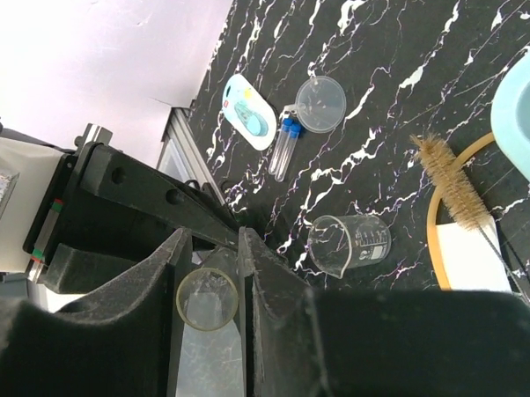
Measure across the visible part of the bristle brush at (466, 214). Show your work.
Real size ≈ 2.6 cm
Edge pixels: (455, 221), (483, 204)
Size in pixels = √((483 - 455)² + (221 - 204)²) = 33 px
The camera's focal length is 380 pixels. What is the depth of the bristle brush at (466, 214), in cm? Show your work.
Depth = focal length × real size / size in pixels = 380 × 2.6 / 33 = 29.9 cm
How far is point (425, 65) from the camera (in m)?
0.364
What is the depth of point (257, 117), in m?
0.580
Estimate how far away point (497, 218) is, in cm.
31.2
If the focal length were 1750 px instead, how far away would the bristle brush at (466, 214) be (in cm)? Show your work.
Depth = focal length × real size / size in pixels = 1750 × 2.6 / 33 = 137.9 cm
